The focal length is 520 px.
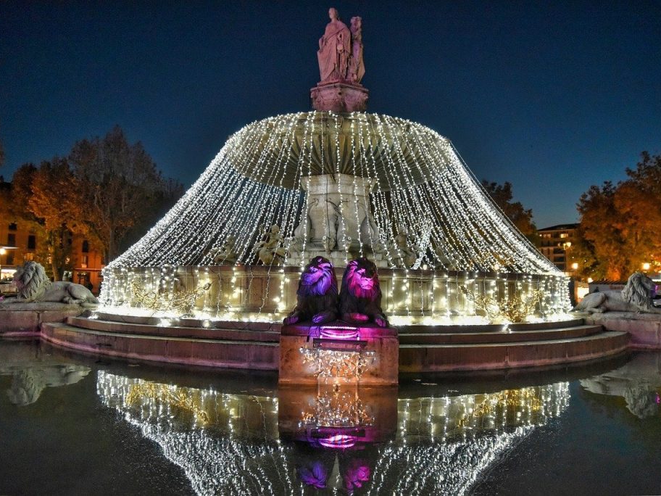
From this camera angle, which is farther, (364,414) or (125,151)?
(125,151)

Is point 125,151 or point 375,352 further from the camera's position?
point 125,151

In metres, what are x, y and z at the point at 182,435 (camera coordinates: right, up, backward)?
(-1.49, -1.88, -5.19)

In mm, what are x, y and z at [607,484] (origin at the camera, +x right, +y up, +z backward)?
(2210, -1880, -4117)

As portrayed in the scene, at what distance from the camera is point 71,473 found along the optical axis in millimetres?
4153

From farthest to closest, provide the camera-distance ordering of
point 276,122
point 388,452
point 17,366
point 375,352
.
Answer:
point 276,122
point 17,366
point 375,352
point 388,452

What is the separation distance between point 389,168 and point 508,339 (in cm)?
732

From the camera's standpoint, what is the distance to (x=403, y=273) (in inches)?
455

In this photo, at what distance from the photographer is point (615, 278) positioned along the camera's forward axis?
132 ft

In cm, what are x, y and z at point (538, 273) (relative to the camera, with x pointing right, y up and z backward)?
(549, -68, -1361)

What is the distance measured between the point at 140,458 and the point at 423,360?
5.14m

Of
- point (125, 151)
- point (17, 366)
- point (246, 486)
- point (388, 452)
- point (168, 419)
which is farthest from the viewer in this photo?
point (125, 151)

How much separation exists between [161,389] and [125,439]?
2.26 metres

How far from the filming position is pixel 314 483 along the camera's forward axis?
4012 millimetres

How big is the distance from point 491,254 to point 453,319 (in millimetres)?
6873

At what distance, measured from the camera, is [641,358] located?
36.0ft

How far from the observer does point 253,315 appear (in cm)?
1135

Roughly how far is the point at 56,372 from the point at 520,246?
1160 centimetres

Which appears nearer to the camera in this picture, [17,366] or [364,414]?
[364,414]

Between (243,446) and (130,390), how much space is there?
3.00 meters

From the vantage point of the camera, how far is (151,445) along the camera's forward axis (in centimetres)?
488

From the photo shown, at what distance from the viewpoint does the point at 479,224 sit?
16265 millimetres

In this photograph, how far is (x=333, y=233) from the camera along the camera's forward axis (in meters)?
15.0
